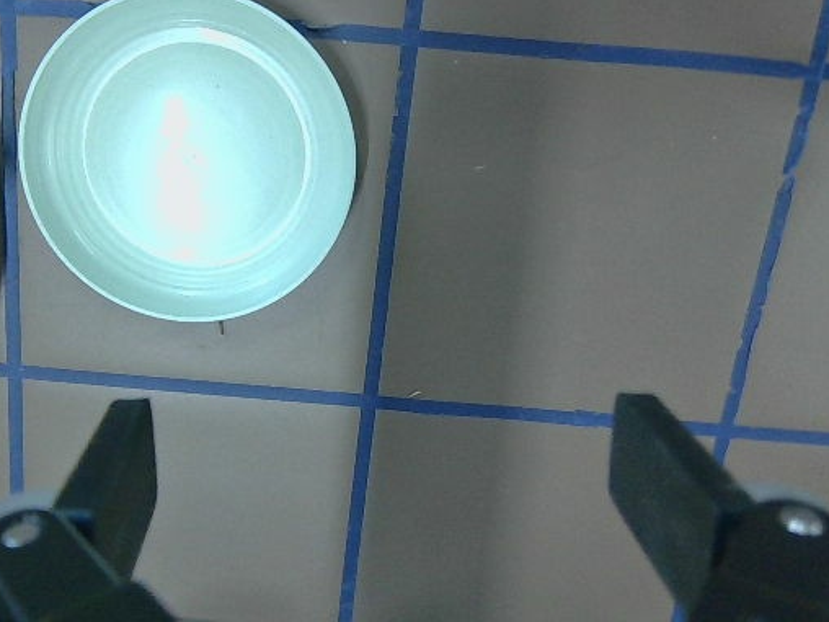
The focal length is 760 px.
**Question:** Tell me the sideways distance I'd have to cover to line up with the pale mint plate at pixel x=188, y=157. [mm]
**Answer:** left by 102 mm

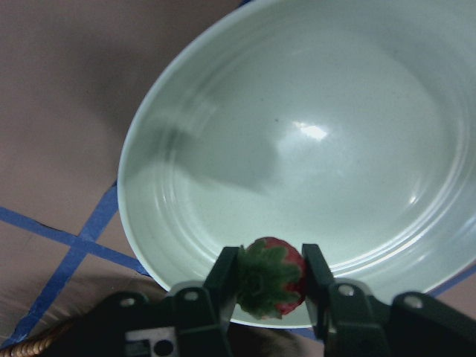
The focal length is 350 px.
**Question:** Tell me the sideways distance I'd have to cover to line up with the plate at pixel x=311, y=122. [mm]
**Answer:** right by 19 mm

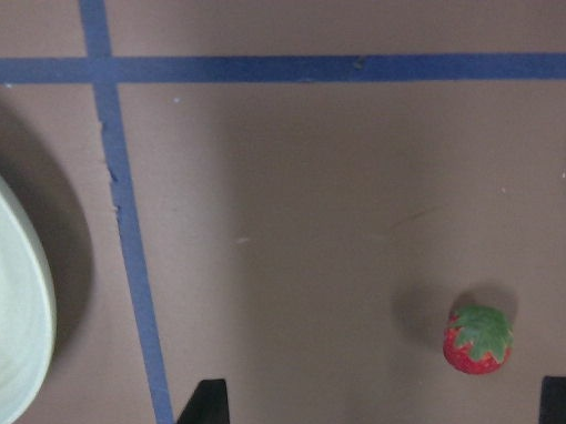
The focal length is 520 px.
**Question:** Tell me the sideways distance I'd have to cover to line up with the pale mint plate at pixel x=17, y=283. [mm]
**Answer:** left by 158 mm

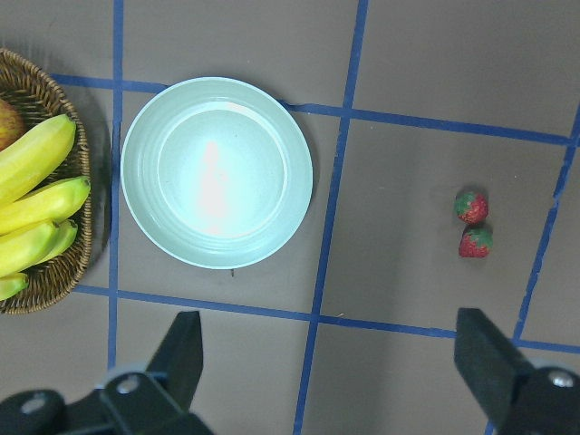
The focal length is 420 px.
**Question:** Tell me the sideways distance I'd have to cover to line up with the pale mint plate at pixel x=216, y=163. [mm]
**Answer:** left by 104 mm

